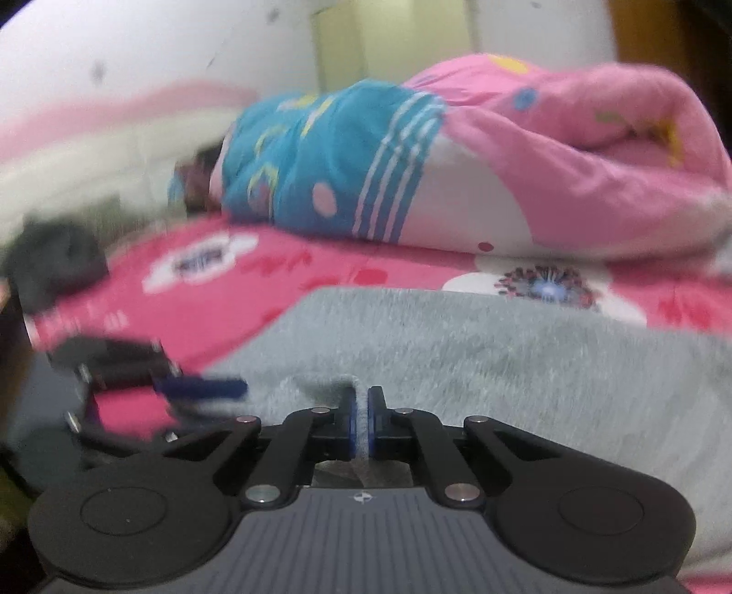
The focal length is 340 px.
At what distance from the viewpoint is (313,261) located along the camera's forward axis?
54.1 centimetres

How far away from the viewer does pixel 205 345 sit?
0.344m

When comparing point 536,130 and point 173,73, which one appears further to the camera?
point 173,73

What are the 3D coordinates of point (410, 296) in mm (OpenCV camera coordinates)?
(45, -17, 330)

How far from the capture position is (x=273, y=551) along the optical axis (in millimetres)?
40

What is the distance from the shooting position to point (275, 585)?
0.109 feet

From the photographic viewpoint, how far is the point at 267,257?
590 millimetres

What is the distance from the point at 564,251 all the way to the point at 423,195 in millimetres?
204

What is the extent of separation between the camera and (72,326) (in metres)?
0.436

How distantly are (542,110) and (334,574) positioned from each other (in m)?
0.628

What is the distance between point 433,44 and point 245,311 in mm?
2192

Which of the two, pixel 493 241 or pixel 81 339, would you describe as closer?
pixel 81 339

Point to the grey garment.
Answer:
(503, 365)

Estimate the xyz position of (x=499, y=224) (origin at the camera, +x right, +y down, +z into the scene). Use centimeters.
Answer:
(17.3, -11.5, 40.0)

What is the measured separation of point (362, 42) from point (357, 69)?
0.214 metres

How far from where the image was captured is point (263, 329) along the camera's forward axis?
0.327m

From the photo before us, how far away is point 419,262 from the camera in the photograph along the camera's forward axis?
48.0cm

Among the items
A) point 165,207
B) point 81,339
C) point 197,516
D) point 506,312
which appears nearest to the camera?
point 197,516
